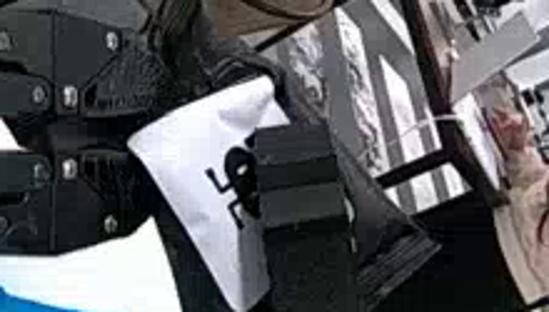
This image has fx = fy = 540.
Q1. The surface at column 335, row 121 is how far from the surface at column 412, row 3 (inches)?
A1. 68.1in

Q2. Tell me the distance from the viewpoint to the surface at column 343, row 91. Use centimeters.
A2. 351.0cm

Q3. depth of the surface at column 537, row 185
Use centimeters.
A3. 136.2cm

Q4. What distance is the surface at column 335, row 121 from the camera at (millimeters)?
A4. 3199mm

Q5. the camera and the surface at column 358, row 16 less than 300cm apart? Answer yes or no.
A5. No

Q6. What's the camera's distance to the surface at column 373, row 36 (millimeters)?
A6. 4761mm

